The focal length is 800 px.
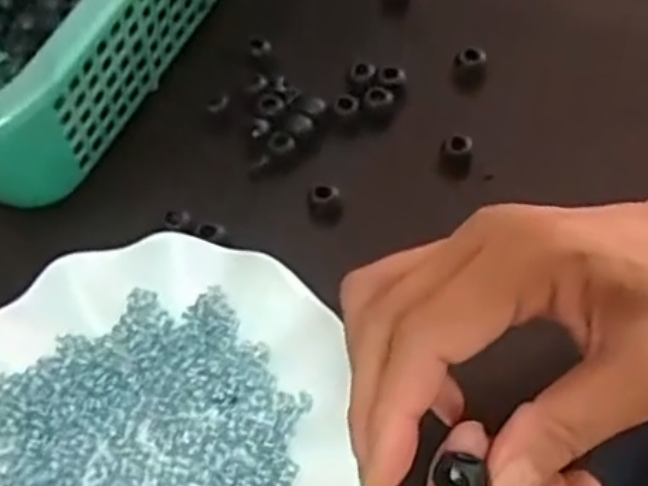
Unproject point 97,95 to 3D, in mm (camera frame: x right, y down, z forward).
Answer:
(-103, -66, 385)

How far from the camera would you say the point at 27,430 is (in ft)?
1.120

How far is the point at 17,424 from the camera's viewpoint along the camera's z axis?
342 mm

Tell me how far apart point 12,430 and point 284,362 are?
0.118 meters

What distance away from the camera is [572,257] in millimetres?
219

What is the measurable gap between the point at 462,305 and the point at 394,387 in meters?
0.030

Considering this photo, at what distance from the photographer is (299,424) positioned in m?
0.334

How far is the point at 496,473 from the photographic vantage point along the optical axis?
0.722 feet

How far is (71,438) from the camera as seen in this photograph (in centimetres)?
34.2

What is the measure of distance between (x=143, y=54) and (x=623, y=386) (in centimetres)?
28.4

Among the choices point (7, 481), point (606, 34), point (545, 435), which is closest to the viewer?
point (545, 435)

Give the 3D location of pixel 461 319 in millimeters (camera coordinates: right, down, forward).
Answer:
(38, 22, 219)

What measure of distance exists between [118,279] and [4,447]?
0.283 ft

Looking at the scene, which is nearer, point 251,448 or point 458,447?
point 458,447

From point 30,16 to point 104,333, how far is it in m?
0.189

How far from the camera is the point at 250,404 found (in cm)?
34.3

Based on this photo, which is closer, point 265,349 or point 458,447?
point 458,447

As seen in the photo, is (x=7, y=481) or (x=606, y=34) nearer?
(x=7, y=481)

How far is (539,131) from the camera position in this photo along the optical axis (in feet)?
1.584

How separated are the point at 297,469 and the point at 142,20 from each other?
8.63 inches

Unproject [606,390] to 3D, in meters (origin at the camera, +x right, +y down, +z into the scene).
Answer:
(0.081, 0.042, 0.222)

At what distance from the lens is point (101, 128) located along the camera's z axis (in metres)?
0.402

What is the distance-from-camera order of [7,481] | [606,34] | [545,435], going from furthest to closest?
1. [606,34]
2. [7,481]
3. [545,435]
